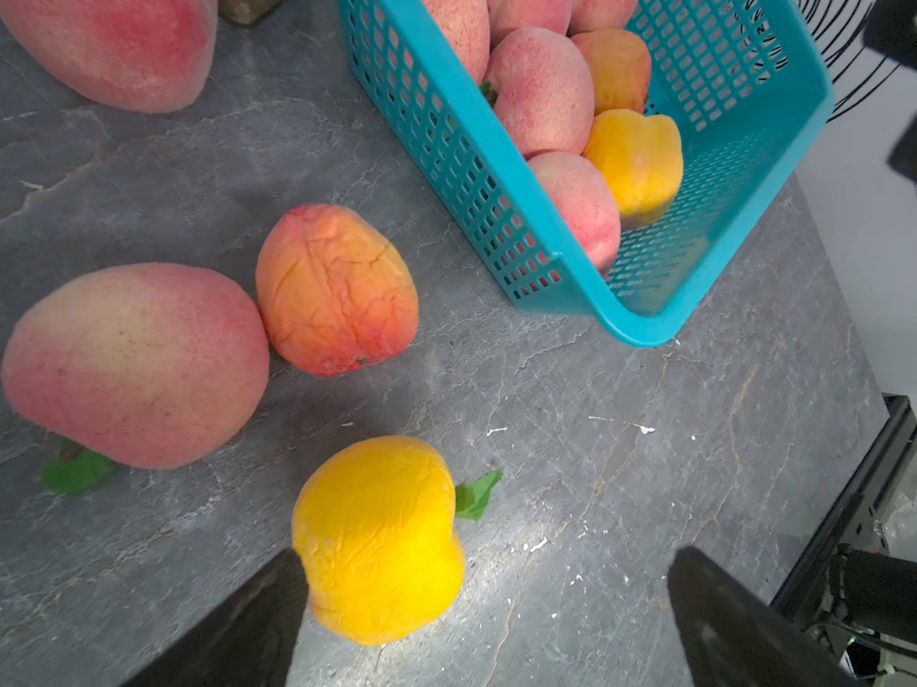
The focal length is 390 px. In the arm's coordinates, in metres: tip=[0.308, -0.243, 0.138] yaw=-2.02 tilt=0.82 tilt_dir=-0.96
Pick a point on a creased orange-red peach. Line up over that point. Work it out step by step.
Creased orange-red peach: pixel (335, 282)
Spot straight below the gripper: (415, 521)
Offset right in the picture ≈ -0.035 m
Offset up in the picture ≈ 0.087 m
Picture right, in the arm's axes = (cos(yaw), sin(yaw)) = (cos(-2.02), sin(-2.02)) = (-0.434, -0.901)
Picture up, in the arm's axes = (-sin(yaw), cos(yaw)) = (0.901, -0.434)
Move = offset right × picture right + offset up × picture up = -0.035 × (-0.434, -0.901) + 0.087 × (0.901, -0.434) = (0.094, -0.006) m
Goal = tip + move = (0.308, -0.243) + (0.094, -0.006) = (0.402, -0.249) m
Distance to move = √(0.094² + (-0.006)²) = 0.094 m
Already lined up (within 0.02 m)? 0.094 ≥ 0.02, so no
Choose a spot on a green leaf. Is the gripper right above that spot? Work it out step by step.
Green leaf: pixel (79, 468)
Spot straight below the gripper: (415, 521)
Offset right in the picture ≈ -0.119 m
Offset up in the picture ≈ 0.018 m
Picture right, in the arm's axes = (cos(yaw), sin(yaw)) = (cos(-2.02), sin(-2.02)) = (-0.434, -0.901)
Picture up, in the arm's axes = (-sin(yaw), cos(yaw)) = (0.901, -0.434)
Move = offset right × picture right + offset up × picture up = -0.119 × (-0.434, -0.901) + 0.018 × (0.901, -0.434) = (0.068, 0.099) m
Goal = tip + move = (0.308, -0.243) + (0.068, 0.099) = (0.376, -0.144) m
Distance to move = √(0.068² + 0.099²) = 0.120 m
Lined up (within 0.02 m)? 0.120 ≥ 0.02, so no
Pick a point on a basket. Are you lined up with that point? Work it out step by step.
Basket: pixel (740, 79)
Spot straight below the gripper: (415, 521)
Offset right in the picture ≈ 0.288 m
Offset up in the picture ≈ 0.325 m
Picture right, in the arm's axes = (cos(yaw), sin(yaw)) = (cos(-2.02), sin(-2.02)) = (-0.434, -0.901)
Picture up, in the arm's axes = (-sin(yaw), cos(yaw)) = (0.901, -0.434)
Move = offset right × picture right + offset up × picture up = 0.288 × (-0.434, -0.901) + 0.325 × (0.901, -0.434) = (0.168, -0.401) m
Goal = tip + move = (0.308, -0.243) + (0.168, -0.401) = (0.476, -0.644) m
Distance to move = √(0.168² + (-0.401)²) = 0.435 m
Lined up (within 0.02 m)? 0.435 ≥ 0.02, so no
